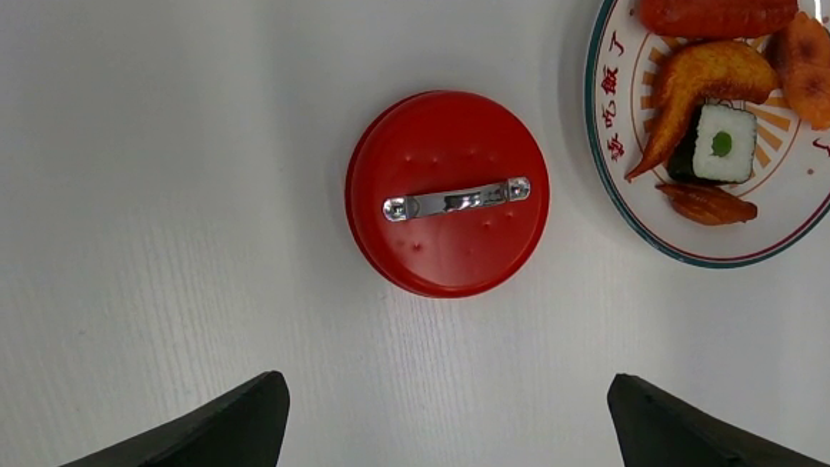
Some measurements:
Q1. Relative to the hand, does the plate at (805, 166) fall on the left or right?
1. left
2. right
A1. 2. right

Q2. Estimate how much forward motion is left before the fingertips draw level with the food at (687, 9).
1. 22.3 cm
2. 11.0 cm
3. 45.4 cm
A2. 1. 22.3 cm

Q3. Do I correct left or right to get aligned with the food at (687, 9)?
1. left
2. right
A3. 2. right

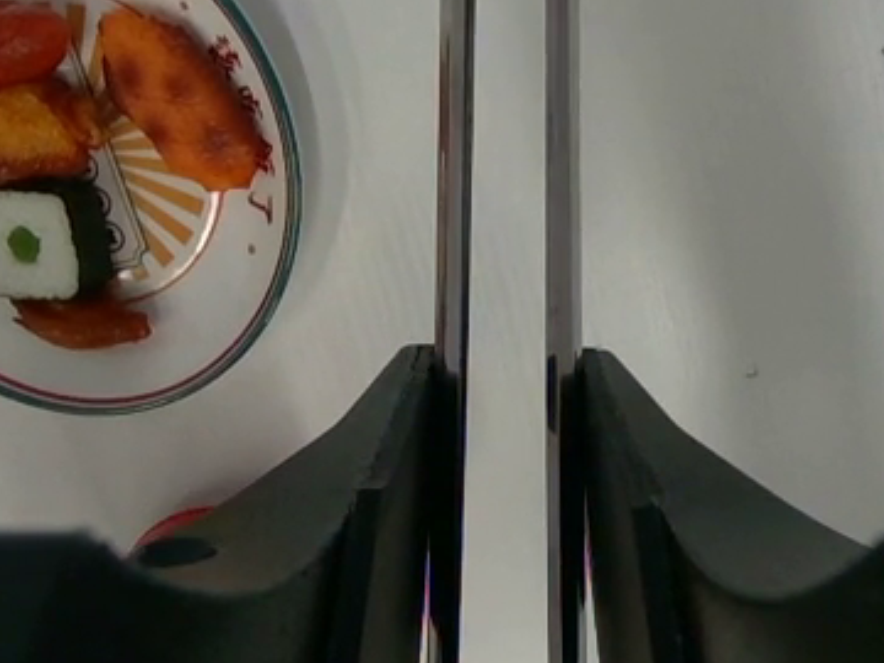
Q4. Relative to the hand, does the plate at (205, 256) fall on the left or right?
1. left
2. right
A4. 1. left

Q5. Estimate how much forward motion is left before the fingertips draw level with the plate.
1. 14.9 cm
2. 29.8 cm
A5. 1. 14.9 cm

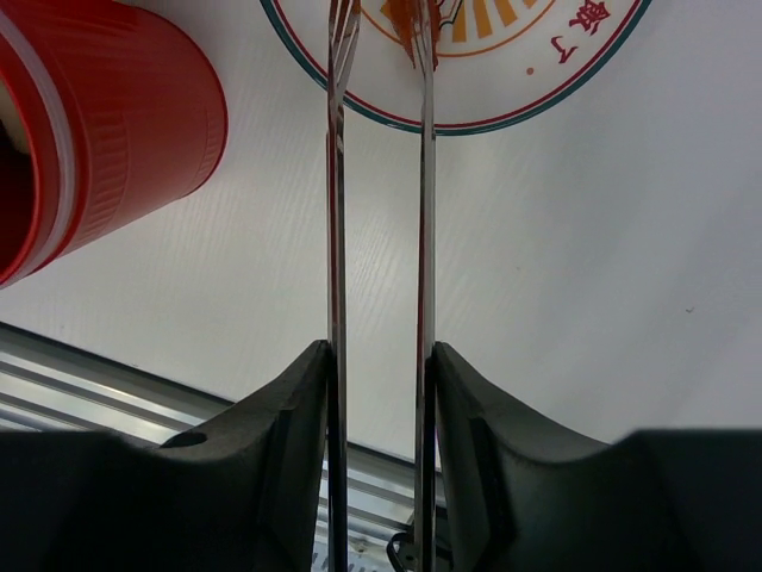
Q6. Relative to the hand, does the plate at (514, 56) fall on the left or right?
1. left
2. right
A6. 2. right

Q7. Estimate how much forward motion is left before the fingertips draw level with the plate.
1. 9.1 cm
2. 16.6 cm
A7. 2. 16.6 cm

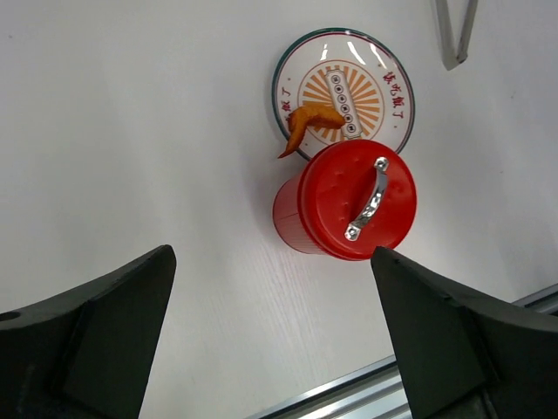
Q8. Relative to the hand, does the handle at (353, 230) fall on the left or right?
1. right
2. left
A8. 1. right

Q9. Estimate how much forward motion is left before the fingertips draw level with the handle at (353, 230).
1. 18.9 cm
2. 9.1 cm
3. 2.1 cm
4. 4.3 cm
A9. 2. 9.1 cm

